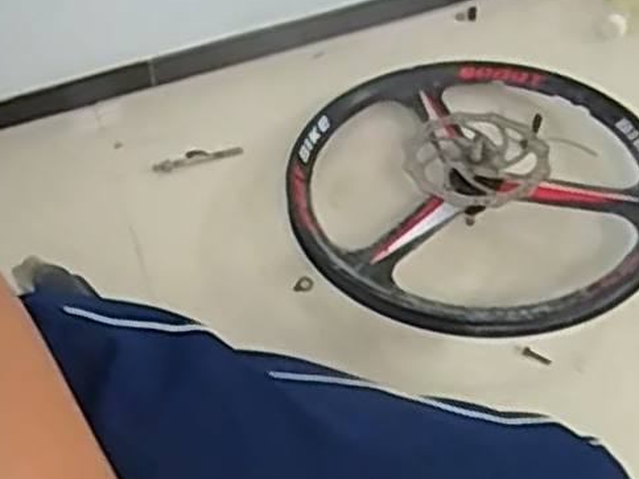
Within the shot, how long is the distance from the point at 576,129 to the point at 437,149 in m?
0.187

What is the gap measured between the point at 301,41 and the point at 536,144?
32.8 cm

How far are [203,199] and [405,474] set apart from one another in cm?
72.1

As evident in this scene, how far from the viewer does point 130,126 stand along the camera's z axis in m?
1.211

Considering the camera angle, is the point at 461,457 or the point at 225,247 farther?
the point at 225,247

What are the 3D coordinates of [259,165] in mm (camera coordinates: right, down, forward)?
(-74, -91, 1184)

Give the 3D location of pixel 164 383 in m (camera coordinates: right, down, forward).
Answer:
(-0.078, 0.072, 0.479)

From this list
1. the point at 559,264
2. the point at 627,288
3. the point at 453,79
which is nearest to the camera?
the point at 627,288

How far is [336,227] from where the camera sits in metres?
1.178

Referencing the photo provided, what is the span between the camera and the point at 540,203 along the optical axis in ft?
3.608

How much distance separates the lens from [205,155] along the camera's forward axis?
1187mm

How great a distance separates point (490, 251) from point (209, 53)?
0.438m

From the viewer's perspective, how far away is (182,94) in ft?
4.075

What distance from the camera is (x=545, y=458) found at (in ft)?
1.695

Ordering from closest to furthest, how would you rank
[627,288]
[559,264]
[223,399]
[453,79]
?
[223,399], [627,288], [559,264], [453,79]

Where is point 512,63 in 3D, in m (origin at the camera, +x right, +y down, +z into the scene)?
(0.240, -0.221, 1.241)

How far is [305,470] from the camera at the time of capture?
1.587ft

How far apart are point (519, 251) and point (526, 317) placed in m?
0.179

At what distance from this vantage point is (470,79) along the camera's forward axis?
1.232 metres

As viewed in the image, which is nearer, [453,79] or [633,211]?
[633,211]

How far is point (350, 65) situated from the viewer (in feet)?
4.252

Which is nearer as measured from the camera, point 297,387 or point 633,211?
point 297,387

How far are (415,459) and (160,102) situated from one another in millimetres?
820
